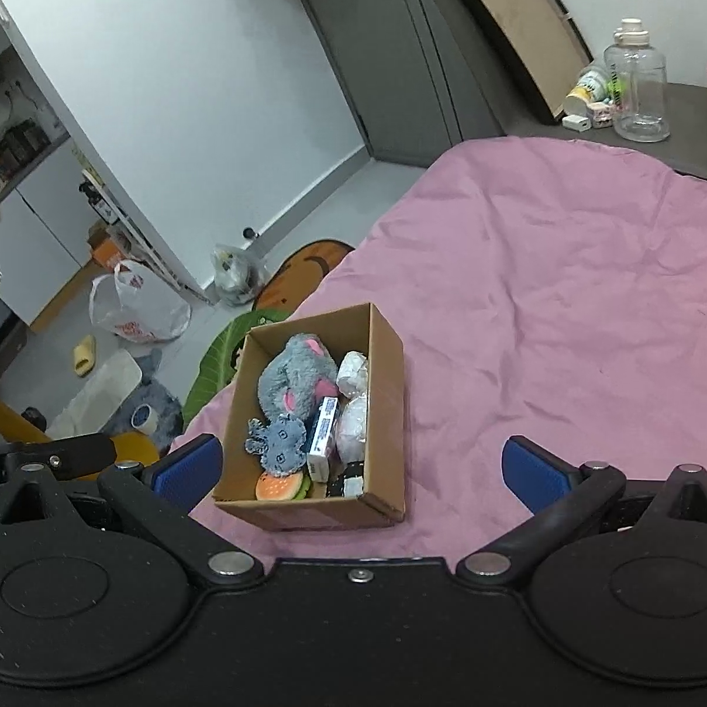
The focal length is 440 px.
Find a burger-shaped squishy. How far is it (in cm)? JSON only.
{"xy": [280, 486], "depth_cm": 40.2}
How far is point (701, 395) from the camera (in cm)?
31.1
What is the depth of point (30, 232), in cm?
182.4
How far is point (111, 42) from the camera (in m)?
0.911
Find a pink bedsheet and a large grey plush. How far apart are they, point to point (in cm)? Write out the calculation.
Pink bedsheet: at (582, 273), depth ~ 45.7 cm
Large grey plush: at (295, 376), depth ~ 42.8 cm
Gap in the image plane ~ 34.0 cm
Depth gap = 45.7 - 42.8 = 2.9 cm
Distance = sqrt(gap in the image plane**2 + depth gap**2) = sqrt(34.0**2 + 2.9**2) = 34.1 cm
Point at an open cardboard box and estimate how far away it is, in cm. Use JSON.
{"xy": [387, 356], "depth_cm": 41.9}
